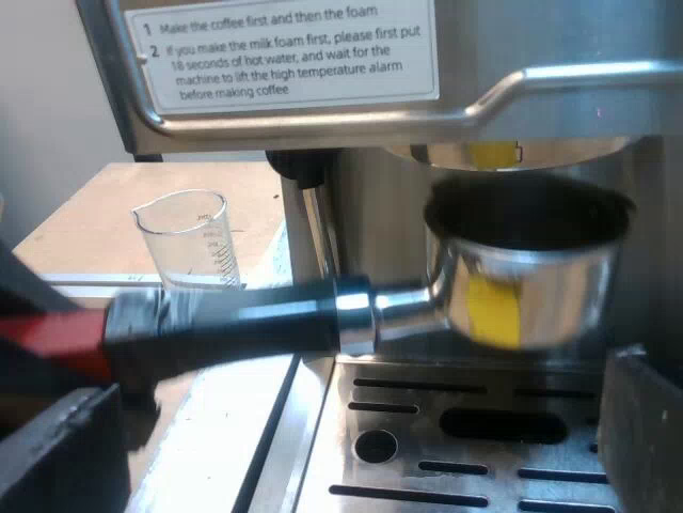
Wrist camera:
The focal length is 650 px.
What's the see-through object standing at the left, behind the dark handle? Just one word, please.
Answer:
Beaker
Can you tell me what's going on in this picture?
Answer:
A metal portafilter with a dark handle and a yellow mark is being held in front of a stainless steel espresso machine, just below a part with a matching yellow mark. A label with instructions about making coffee and foam is at the top, and a slotted metal drip tray is below. An empty clear beaker stands on the brown surface to the left.
Need depth of the espresso machine seen at <288, 64> from the camera. Report lengths in metres.
Answer:
About 0.150 metres.
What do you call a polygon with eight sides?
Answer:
An octagon
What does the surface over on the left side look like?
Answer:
It looks like a light brown, wood-toned tabletop.
Depth to the drip tray seen at <480, 470>, please. Report lengths in metres.
Answer:
The drip tray seen at <480, 470> sits about 0.279 metres away.
